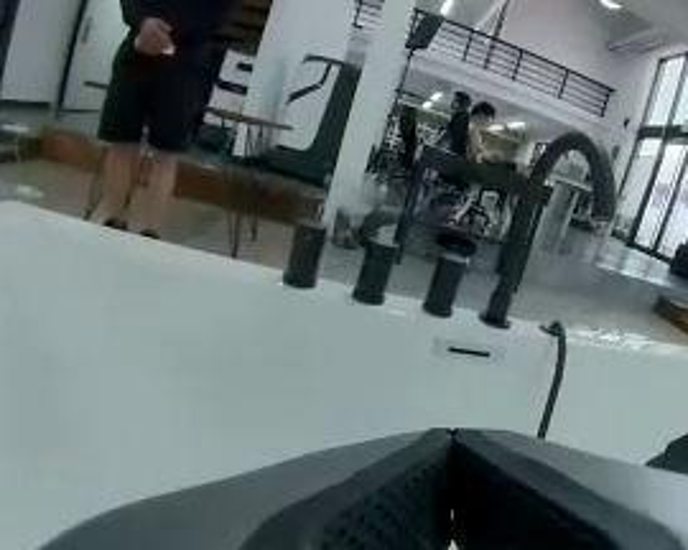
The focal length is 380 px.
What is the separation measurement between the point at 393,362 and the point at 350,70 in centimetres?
302.2

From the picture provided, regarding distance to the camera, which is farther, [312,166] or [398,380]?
[312,166]

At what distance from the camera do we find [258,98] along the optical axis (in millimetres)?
2987

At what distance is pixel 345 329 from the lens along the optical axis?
52.3 centimetres

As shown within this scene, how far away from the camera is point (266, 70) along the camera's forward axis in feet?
9.487

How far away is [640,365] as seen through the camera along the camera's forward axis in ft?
1.802

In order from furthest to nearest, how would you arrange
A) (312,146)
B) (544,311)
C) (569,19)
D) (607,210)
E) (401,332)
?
(569,19) > (312,146) > (544,311) > (401,332) > (607,210)

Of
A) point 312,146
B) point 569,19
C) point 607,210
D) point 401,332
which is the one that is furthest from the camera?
point 569,19

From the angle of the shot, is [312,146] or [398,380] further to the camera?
[312,146]

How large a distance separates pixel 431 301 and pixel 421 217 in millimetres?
2407

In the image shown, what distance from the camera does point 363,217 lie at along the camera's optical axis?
2.805 m

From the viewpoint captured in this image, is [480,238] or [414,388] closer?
[414,388]

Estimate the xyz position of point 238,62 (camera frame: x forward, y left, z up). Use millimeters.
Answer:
(3483, 1100, 2013)

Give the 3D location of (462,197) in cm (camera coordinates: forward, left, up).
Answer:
(291.5, -92.8, 62.2)

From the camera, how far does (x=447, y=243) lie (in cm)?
293.4

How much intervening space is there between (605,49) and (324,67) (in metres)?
4.822

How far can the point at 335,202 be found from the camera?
2.893 metres

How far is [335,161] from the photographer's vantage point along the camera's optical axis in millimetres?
3174

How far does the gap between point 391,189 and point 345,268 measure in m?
1.031

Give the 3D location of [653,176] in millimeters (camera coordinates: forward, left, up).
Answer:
(4759, -4920, 1563)

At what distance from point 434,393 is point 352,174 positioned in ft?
8.125

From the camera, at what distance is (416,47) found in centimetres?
310.4

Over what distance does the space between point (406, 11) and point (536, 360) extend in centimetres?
284.8
